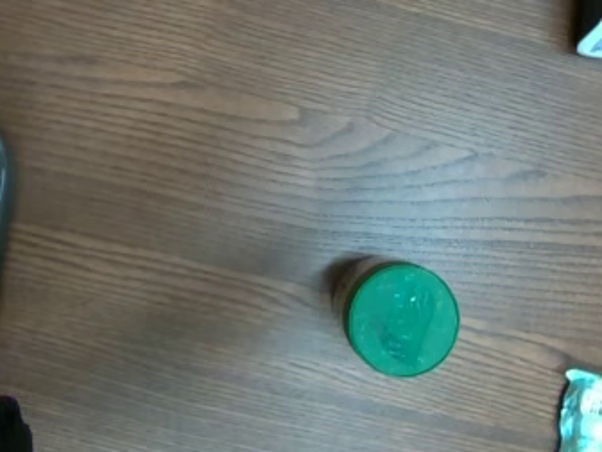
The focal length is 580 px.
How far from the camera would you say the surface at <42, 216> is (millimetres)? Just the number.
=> 409
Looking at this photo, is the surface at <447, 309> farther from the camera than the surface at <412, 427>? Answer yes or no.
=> no
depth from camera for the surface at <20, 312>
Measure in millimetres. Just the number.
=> 408
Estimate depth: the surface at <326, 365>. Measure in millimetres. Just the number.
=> 416
